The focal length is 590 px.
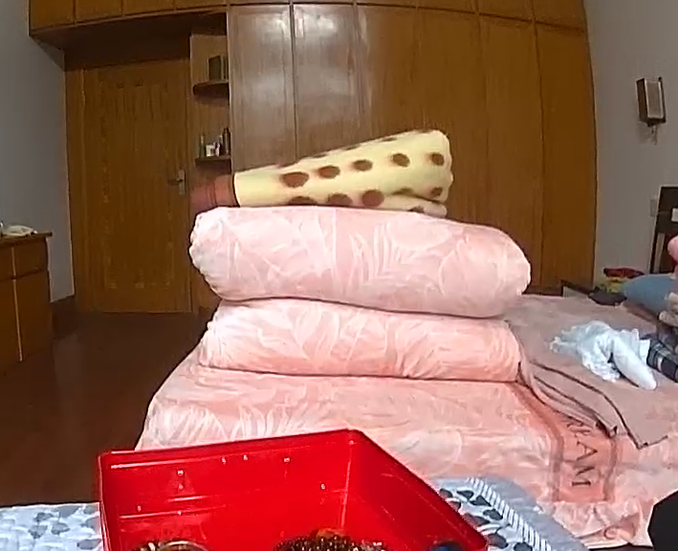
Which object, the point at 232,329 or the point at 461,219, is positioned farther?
the point at 461,219

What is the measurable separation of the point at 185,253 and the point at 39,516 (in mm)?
3718

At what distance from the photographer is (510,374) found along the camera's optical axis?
113.6cm

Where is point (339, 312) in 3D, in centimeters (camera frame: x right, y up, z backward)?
(0.0, -6.9, -111.1)

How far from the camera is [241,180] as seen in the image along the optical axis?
3.819 feet

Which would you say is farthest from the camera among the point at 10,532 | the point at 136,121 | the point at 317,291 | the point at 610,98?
the point at 136,121

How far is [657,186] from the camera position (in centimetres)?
284.7

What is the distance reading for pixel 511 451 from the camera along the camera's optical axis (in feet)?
2.97

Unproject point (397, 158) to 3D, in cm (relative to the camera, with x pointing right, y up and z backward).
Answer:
(12.2, 23.3, -115.9)

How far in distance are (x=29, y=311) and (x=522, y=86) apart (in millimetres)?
3179

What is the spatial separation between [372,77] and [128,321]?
2.22 meters

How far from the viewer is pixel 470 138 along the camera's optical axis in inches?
140.46

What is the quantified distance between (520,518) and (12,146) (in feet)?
11.84

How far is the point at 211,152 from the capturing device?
12.192ft

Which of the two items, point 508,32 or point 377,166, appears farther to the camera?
point 508,32

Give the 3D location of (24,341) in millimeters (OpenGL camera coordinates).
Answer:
(-1497, -283, -2523)

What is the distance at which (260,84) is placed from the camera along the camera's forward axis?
137.46 inches

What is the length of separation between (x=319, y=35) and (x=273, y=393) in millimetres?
2984

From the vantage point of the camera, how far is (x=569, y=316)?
197.8 centimetres

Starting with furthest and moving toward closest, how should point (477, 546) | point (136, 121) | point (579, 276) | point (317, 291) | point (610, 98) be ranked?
point (136, 121) → point (579, 276) → point (610, 98) → point (317, 291) → point (477, 546)

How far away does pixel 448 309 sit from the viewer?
3.679ft

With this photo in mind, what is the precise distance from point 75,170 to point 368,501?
4.13m

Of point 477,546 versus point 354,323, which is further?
point 354,323
